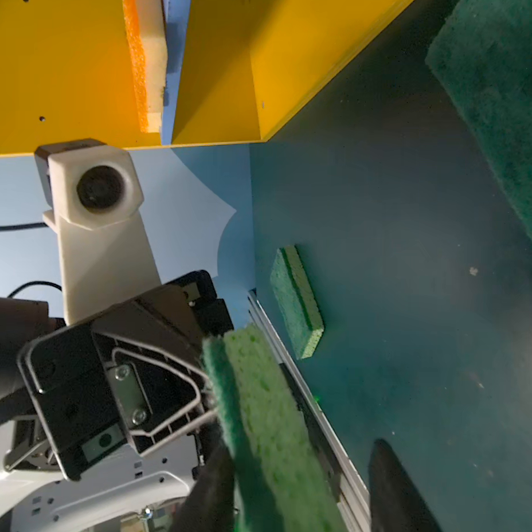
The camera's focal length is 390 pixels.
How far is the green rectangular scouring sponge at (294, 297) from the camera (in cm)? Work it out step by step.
Physical size ~ 12.5 cm
Opposite edges: (278, 249), (313, 351)
Size in pixels = sqrt((313 - 278)**2 + (351 - 249)**2) = 108 px
Distance = focal length * physical size / size in pixels = 390 * 12.5 / 108 = 45.1 cm
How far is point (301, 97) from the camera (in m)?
0.39
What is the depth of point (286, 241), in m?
0.52
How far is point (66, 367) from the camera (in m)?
0.17
